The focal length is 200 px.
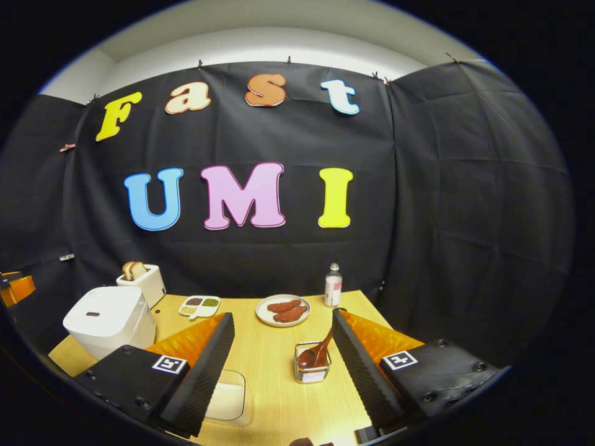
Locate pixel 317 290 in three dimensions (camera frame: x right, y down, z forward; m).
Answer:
(0.106, 0.382, 0.948)

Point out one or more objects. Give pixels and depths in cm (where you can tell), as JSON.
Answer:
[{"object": "chopstick holder", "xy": [312, 370], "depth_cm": 30.8}, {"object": "small clear bottle", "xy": [334, 286]}]

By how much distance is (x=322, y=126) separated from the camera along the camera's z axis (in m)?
0.890

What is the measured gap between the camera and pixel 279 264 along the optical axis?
0.893 m

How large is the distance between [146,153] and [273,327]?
3.291 feet

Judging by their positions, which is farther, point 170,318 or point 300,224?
point 300,224

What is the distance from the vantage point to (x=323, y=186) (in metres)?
0.907

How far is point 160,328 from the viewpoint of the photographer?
0.467 meters

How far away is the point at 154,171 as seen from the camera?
711 millimetres

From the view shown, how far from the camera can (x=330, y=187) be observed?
91.0 centimetres

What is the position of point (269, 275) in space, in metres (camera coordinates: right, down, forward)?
(-0.126, 0.280, 0.890)

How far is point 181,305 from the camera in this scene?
2.124 ft

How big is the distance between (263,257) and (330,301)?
36.8 cm

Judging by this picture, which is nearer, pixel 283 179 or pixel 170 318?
pixel 170 318

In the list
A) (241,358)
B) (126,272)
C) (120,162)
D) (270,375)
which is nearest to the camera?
(270,375)

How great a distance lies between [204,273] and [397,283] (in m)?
0.983

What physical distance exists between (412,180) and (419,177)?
0.168 feet

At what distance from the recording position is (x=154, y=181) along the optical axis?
717mm
